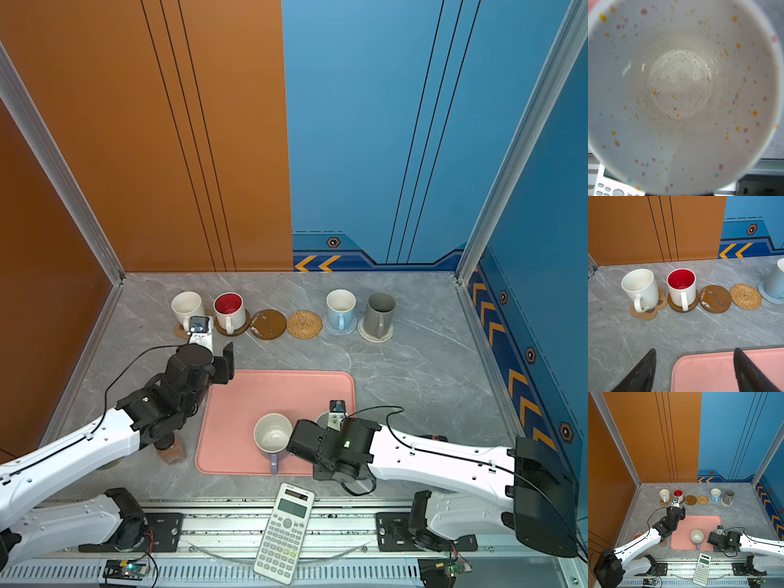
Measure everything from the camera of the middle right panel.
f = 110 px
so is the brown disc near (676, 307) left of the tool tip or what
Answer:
Yes
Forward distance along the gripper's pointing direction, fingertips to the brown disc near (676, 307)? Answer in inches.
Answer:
Looks like 9.3 in.
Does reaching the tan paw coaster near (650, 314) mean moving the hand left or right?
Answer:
Left for the tan paw coaster near (650, 314).
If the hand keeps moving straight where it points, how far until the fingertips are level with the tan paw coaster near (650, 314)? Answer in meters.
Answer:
Close to 0.218 m.
